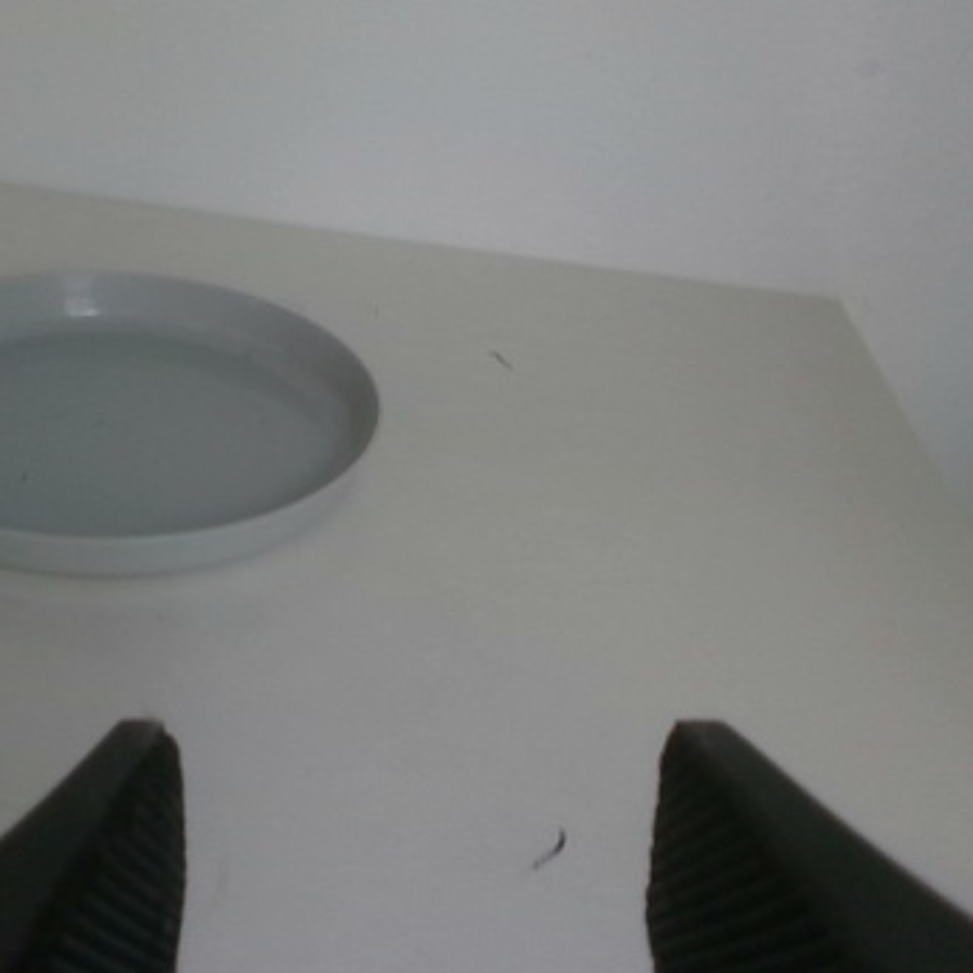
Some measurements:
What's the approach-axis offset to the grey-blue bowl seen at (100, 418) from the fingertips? 32.7 centimetres
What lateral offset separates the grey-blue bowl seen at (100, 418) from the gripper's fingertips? left by 10.0 centimetres
